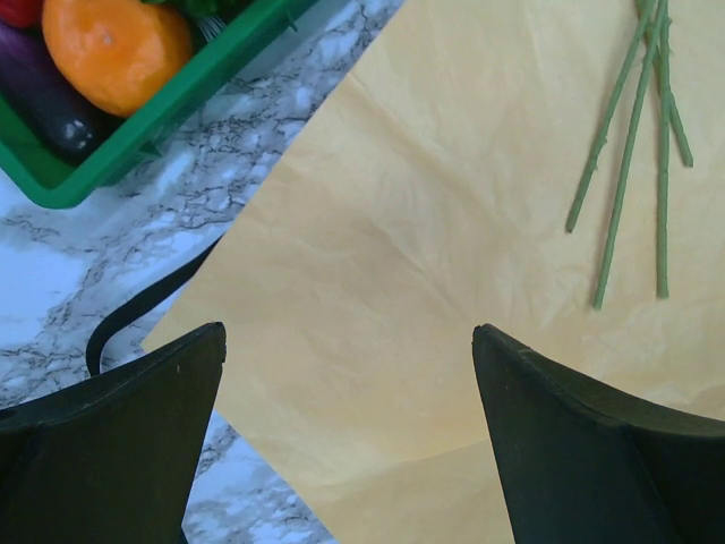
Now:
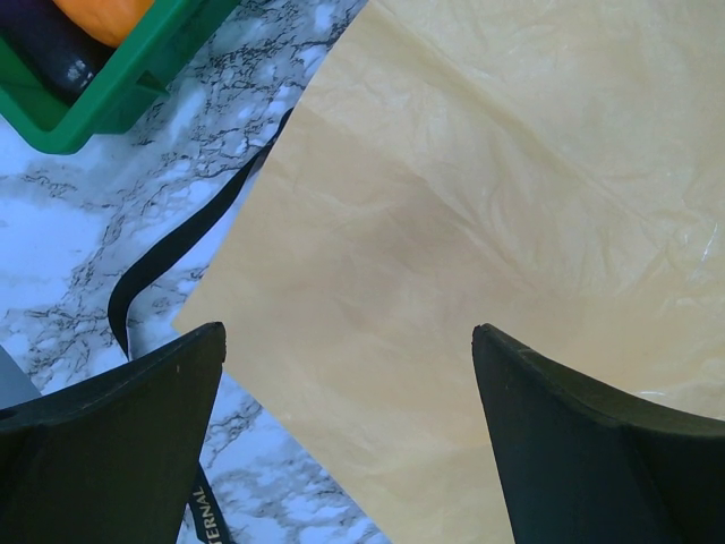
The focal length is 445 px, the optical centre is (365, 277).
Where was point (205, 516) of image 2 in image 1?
out of view
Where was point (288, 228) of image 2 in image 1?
[264, 274]
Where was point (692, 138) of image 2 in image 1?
[591, 210]
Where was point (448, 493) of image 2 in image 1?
[404, 509]
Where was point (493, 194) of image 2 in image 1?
[441, 249]
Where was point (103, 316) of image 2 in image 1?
[78, 355]
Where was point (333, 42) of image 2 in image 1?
[311, 117]
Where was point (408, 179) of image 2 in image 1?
[371, 235]
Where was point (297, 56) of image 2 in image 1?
[279, 128]
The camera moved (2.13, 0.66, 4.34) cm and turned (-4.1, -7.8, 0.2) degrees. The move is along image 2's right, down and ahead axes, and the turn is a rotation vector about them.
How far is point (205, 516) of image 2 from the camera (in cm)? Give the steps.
In image 1: out of view, so can't triangulate
Depth by eye ≈ 35.3 cm
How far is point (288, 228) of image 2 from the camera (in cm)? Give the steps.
In image 1: (264, 274)
Lens distortion: small
Corrected for the turn = (264, 274) rotated by (4.1, 7.8, -0.2) degrees = (326, 243)
Disparity in x = 326 − 288 = 38 px
Pixels from centre = 326 − 365 = -39 px
Depth = (focal length × move right − pixels from centre × move ahead) / disparity = (445 × 2.13 − (-39) × 4.34) / 38 = (947.85 − (-169.26)) / 38 = 1117.11 / 38 = 29.4 cm
